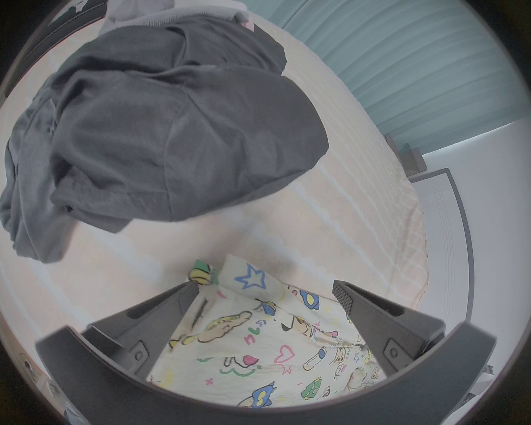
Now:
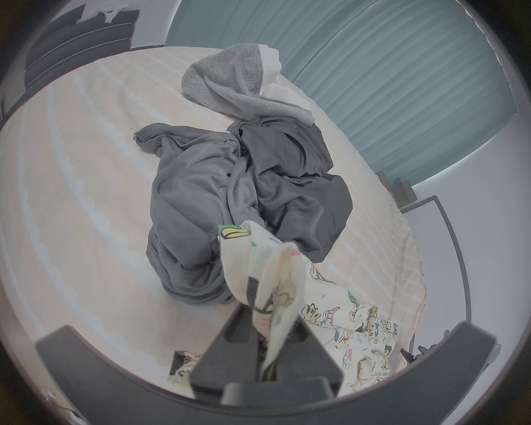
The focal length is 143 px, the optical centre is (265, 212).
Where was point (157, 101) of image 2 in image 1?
out of view
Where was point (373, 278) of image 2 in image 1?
[362, 258]
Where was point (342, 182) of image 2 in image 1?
[294, 90]
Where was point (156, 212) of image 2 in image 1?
out of view
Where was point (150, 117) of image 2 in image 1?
out of view
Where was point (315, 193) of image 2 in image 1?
[204, 89]
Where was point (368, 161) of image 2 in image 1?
[374, 120]
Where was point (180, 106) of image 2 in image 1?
out of view
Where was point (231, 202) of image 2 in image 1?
moved
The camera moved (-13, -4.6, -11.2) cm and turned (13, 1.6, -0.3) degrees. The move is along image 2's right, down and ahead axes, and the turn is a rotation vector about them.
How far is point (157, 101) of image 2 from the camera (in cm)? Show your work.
Match in image 1: out of view, so can't triangulate
Depth by eye ~ 17.8 cm
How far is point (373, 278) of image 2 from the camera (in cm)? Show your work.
Match in image 1: (362, 258)
Lens distortion: too large to triangulate
Depth by eye ~ 33.4 cm
